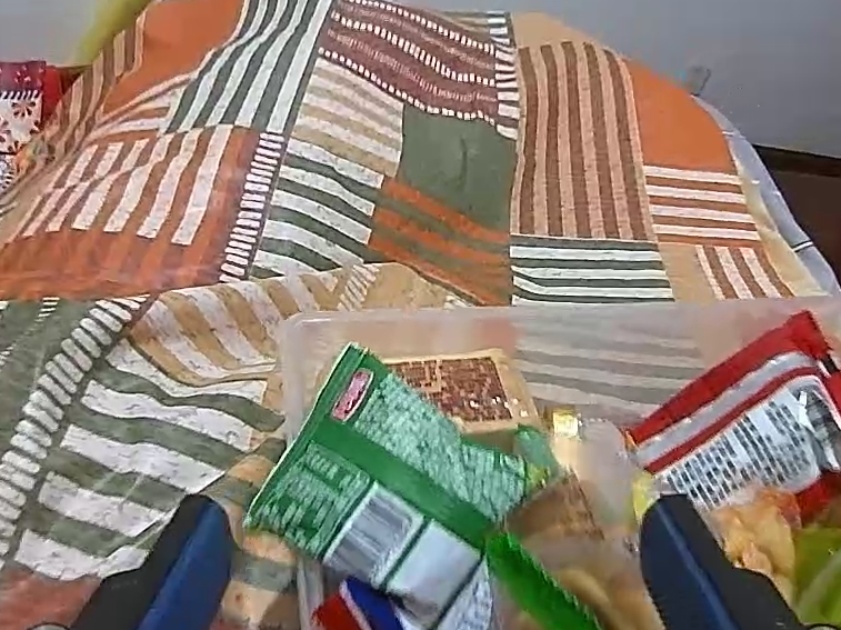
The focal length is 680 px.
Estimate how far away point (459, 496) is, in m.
0.157
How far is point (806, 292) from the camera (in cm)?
52.4
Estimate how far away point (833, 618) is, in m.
0.183
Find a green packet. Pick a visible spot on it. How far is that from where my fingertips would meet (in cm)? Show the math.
Where the fingertips would meet: pixel (438, 505), depth: about 13.1 cm
Green packet: pixel (379, 489), depth: about 15.9 cm
Forward = object depth - fingertip depth = 15.9 - 13.1 = 2.8 cm
Right of the fingertips: about -1.4 cm
Down from the fingertips: about 0.4 cm
Total distance = sqrt(forward^2 + right^2 + down^2) = sqrt(2.8^2 + (-1.4)^2 + 0.4^2) = 3.2 cm
